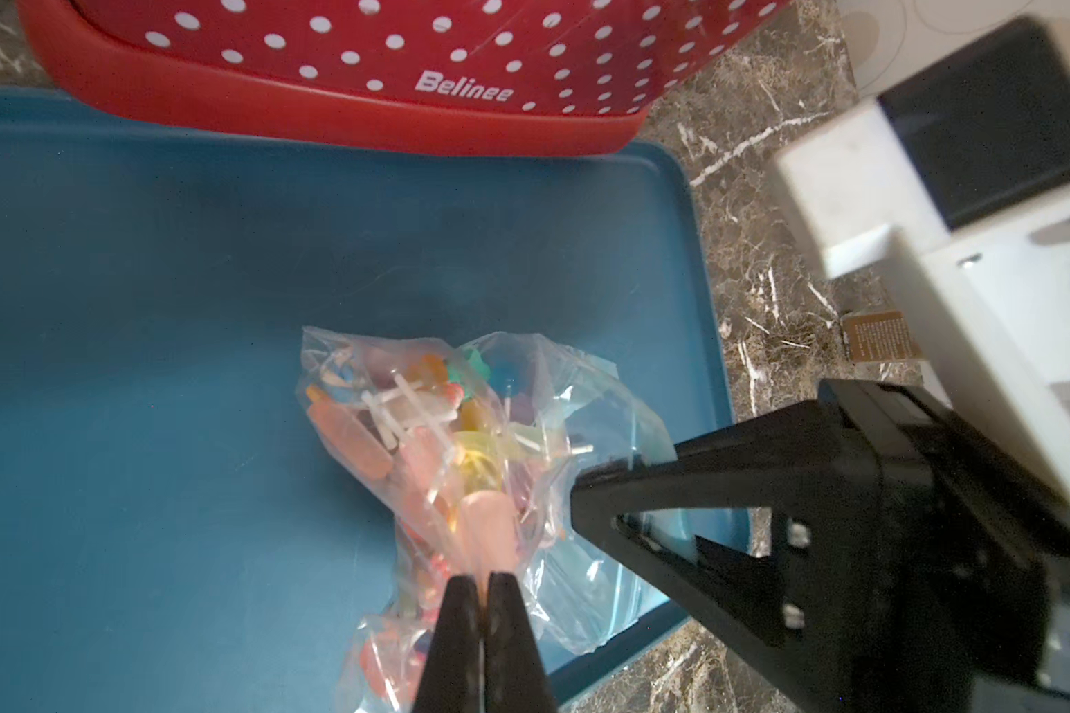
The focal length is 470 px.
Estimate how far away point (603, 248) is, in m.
0.276
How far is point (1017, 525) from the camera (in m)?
0.089
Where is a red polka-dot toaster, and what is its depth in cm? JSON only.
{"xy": [397, 14], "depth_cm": 14.2}
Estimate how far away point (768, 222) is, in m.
0.374
